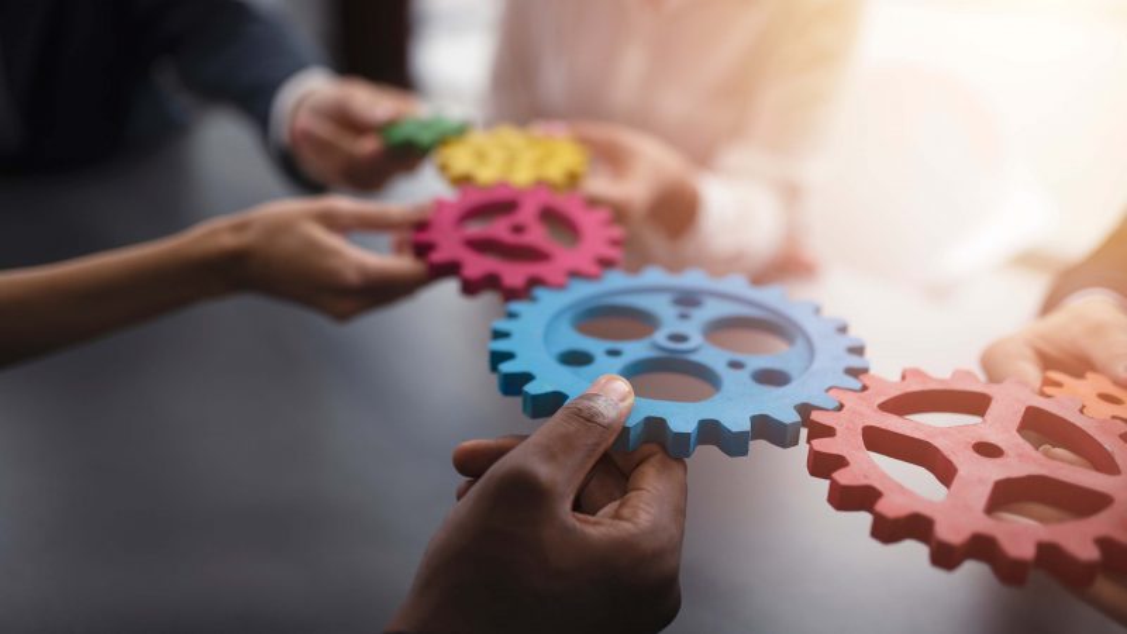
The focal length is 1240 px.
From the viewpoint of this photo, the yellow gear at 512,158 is 722mm away.
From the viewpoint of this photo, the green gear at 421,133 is 748mm away.
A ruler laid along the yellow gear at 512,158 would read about 88mm.
